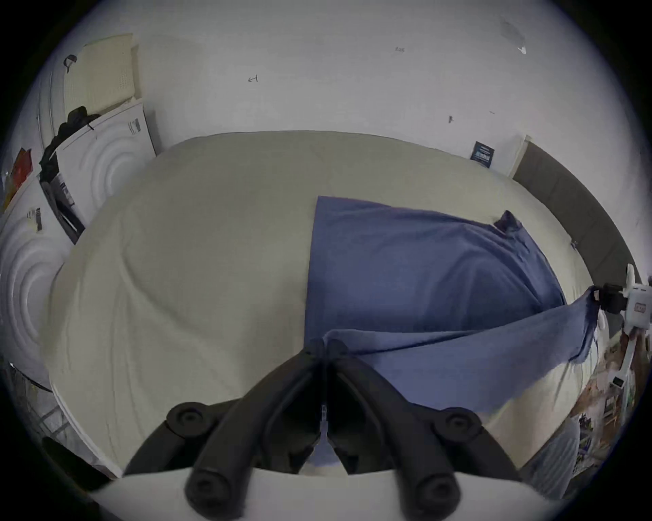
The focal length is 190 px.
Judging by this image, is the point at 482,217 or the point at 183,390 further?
the point at 482,217

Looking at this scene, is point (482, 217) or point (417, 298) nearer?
point (417, 298)

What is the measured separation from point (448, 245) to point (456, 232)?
1.65 inches

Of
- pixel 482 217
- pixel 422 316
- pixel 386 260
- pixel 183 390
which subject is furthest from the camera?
pixel 482 217

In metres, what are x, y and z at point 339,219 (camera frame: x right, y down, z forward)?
(0.020, -0.066, 0.302)

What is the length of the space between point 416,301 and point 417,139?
0.952 m

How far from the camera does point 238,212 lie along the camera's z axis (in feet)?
1.028

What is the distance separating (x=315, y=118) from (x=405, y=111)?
1.428 feet

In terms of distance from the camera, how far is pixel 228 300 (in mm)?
211

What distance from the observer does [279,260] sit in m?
0.253

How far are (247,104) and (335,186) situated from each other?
0.755 metres

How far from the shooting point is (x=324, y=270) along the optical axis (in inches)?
9.65

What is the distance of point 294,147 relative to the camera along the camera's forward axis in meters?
0.551

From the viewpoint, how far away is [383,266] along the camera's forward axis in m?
0.254

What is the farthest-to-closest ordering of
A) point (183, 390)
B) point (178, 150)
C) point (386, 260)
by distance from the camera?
point (178, 150) > point (386, 260) > point (183, 390)

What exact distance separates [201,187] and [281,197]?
0.723 ft

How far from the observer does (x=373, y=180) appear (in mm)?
421

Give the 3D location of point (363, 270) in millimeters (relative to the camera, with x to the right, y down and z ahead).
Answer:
(47, 12, 247)

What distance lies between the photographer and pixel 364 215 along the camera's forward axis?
308mm

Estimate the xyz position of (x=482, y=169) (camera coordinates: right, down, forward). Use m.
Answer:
(0.803, -0.474, 0.705)

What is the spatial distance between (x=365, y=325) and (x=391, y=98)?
3.188 feet

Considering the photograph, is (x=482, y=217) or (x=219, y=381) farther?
(x=482, y=217)

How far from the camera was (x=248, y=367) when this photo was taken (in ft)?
0.549
